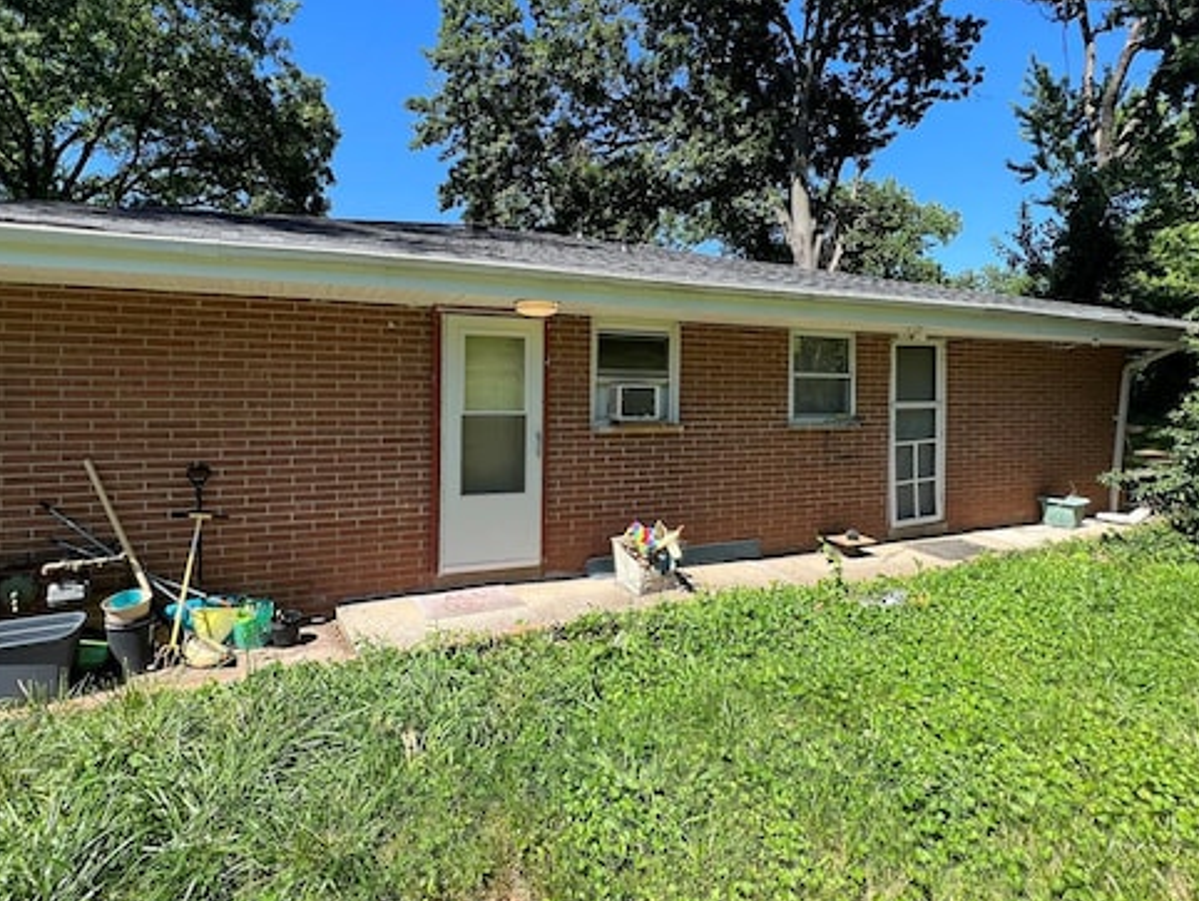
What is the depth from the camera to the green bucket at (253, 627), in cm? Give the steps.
Opposite edges: (251, 598), (251, 650)
Physical size across the line of sight ≈ 33.7 cm
Size in the image = 650 − 598 = 52 px
Focal length ≈ 690 px
Depth = focal length × physical size ÷ size in the image = 690 × 33.7 ÷ 52 = 447.2 cm
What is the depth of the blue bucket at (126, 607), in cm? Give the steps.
Opposite edges: (101, 611), (152, 598)
Physical size across the line of sight ≈ 31.3 cm
Size in the image = √((152 − 101)² + (611 − 598)²) = 53 px
Depth = focal length × physical size ÷ size in the image = 690 × 31.3 ÷ 53 = 407.5 cm
